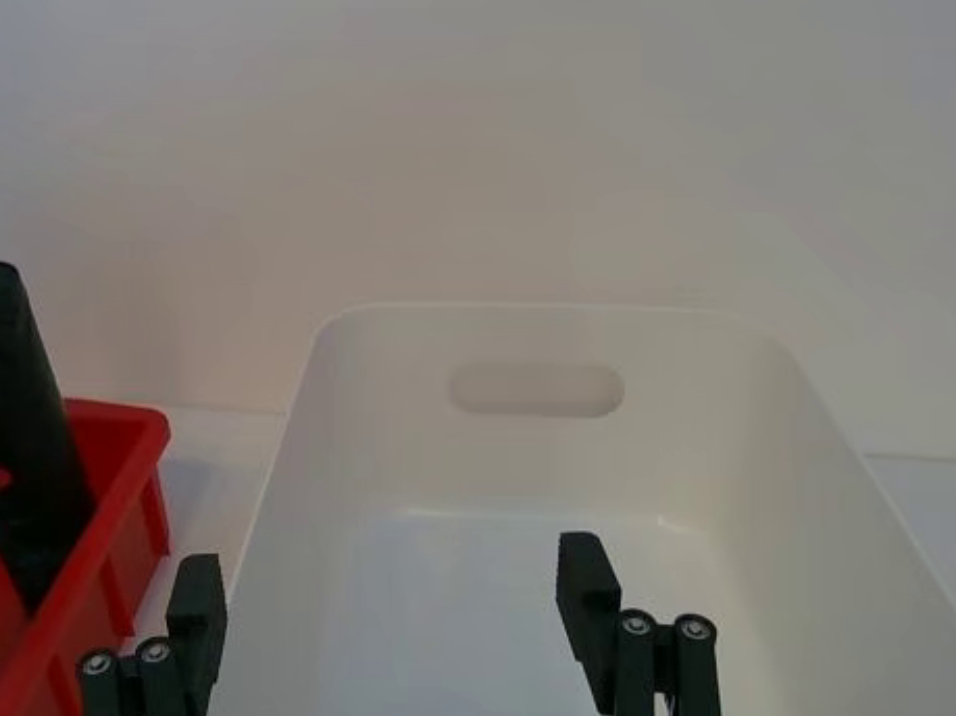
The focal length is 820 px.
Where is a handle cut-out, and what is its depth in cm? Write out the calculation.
Location: (538, 390)
Edges: (448, 389), (623, 389)
Size in pixels = 623 - 448 = 175 px
Real size ≈ 7.7 cm
Distance = focal length * real size / size in pixels = 820 * 7.7 / 175 = 36.1 cm
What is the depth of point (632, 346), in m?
0.35
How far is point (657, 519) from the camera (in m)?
0.38
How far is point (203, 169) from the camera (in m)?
0.42
